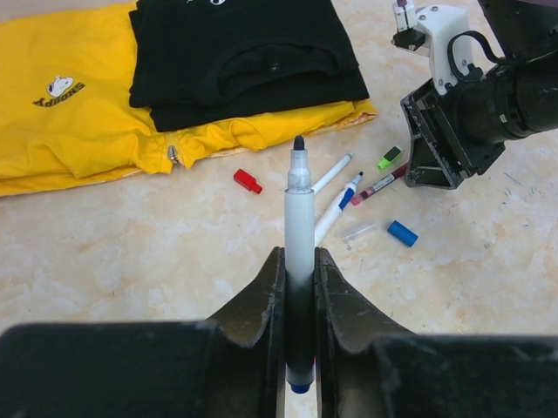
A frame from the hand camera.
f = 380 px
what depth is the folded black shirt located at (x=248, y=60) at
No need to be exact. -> ~46 centimeters
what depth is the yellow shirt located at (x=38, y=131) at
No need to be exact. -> ~43 centimeters
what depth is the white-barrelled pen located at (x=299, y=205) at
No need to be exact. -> ~11 centimeters
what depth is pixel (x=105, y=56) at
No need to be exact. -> ~48 centimeters
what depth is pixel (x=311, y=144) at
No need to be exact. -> ~45 centimeters
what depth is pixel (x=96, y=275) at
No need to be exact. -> ~38 centimeters
